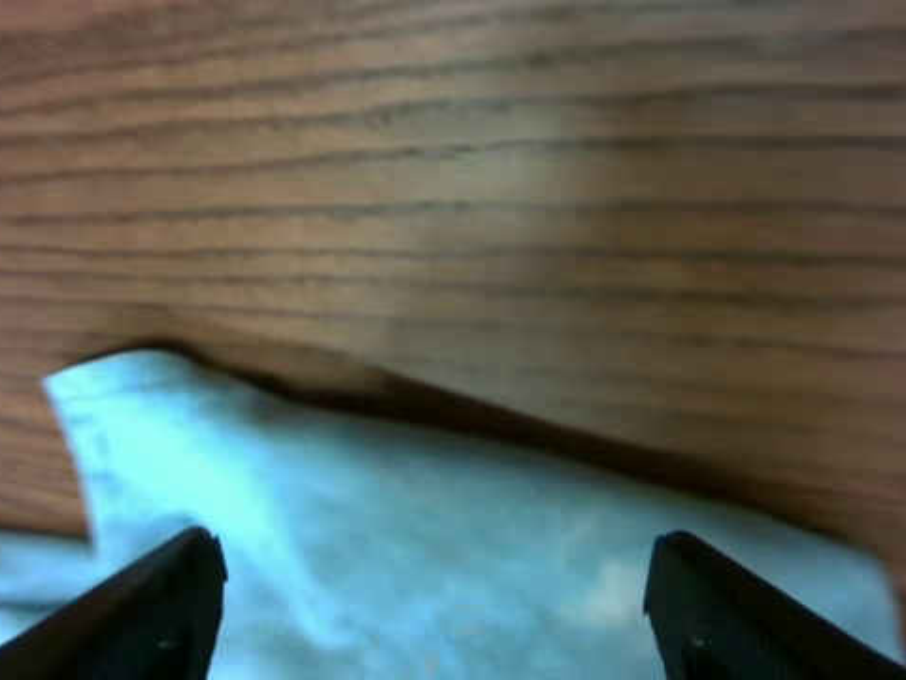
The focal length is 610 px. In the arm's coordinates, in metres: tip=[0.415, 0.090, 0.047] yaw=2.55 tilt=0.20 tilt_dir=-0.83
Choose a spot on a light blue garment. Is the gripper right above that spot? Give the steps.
Light blue garment: pixel (436, 554)
Spot straight below the gripper: (481, 399)
Offset right in the picture ≈ -0.008 m
Offset up in the picture ≈ -0.038 m
Picture right, in the arm's axes = (cos(yaw), sin(yaw)) = (cos(2.55), sin(2.55)) = (-0.830, 0.558)
Picture up, in the arm's axes = (-sin(yaw), cos(yaw)) = (-0.558, -0.830)
Move = offset right * picture right + offset up * picture up = -0.008 * (-0.830, 0.558) + (-0.038) * (-0.558, -0.830) = (0.028, 0.027) m
Goal = tip + move = (0.415, 0.090) + (0.028, 0.027) = (0.443, 0.117) m
Length of the move = sqrt(0.028^2 + 0.027^2) = 0.039 m
Lined up (within 0.02 m)? 0.039 >= 0.02, so no
